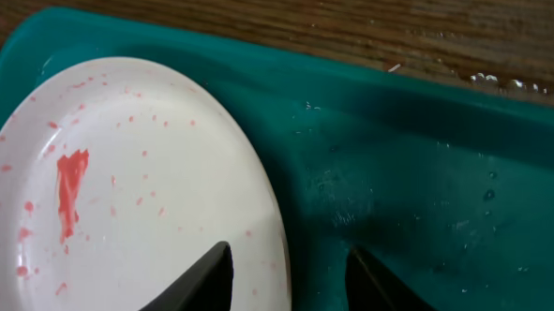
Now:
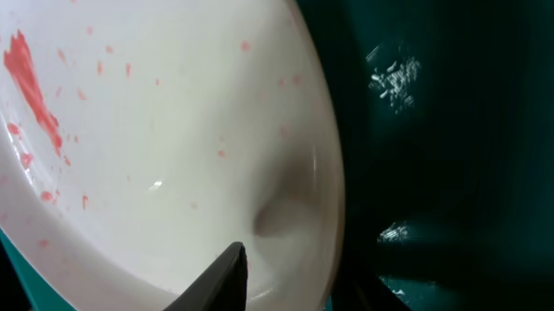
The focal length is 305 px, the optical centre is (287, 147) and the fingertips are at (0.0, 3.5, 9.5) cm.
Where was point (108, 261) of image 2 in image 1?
out of view
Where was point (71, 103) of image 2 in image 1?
[99, 213]
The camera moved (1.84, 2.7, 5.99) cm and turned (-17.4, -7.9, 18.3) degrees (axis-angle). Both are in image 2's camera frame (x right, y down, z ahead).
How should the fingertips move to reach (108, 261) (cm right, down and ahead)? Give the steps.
Same point in image 1: out of view, so can't triangulate
Estimated depth ≈ 13.8 cm
Right of the camera = (x − centre x) × depth ÷ focal length = (108 − 287) × 13.8 ÷ 305 = -8.1 cm
Down from the camera = (y − centre y) × depth ÷ focal length = (261 − 147) × 13.8 ÷ 305 = 5.2 cm
Offset = (right, down, depth) − fingertips = (-8.1, 5.2, 13.8) − (0.0, 3.5, 9.5) = (-8.1, 1.7, 4.3) cm
If I closed now, would that point be between the fingertips? no
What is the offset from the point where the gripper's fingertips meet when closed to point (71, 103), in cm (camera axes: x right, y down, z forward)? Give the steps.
Same point in image 1: (99, 213)
Lens distortion: small
With the camera's turn undone = (99, 213) rotated by (17.4, 7.9, -18.3) degrees = (171, 163)
Shift in x = 171 − 71 = 100 px
Pixels from centre = 171 − 287 = -116 px
Depth = (focal length × move right − pixels from centre × move ahead) ÷ shift = (305 × 1.84 − (-116) × 5.99) ÷ 100 = (561.2 − (-694.84)) ÷ 100 = 1256.04 ÷ 100 = 12.6 cm
Right of the camera = (x − centre x) × depth ÷ focal length = (71 − 287) × 12.6 ÷ 305 = -8.9 cm
Down from the camera = (y − centre y) × depth ÷ focal length = (103 − 147) × 12.6 ÷ 305 = -1.8 cm
Offset = (right, down, depth) − fingertips = (-8.9, -1.8, 12.6) − (0.0, 3.5, 9.5) = (-8.9, -5.3, 3.1) cm
If I closed now, would that point be between the fingertips? no
